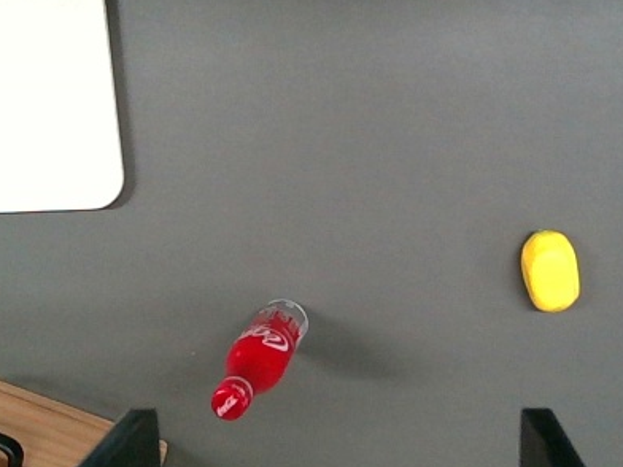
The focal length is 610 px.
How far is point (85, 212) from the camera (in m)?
0.64
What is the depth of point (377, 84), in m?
0.60
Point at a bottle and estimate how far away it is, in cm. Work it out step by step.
Location: (263, 359)
Edge pixels: (233, 342), (280, 377)
Span in the image = sqrt((280 - 233)^2 + (377 - 342)^2) = 59 px
Real span ≈ 5.2 cm
Distance from the camera = focal length * real span / span in the image = 610 * 5.2 / 59 = 53.8 cm
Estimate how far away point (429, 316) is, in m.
0.64
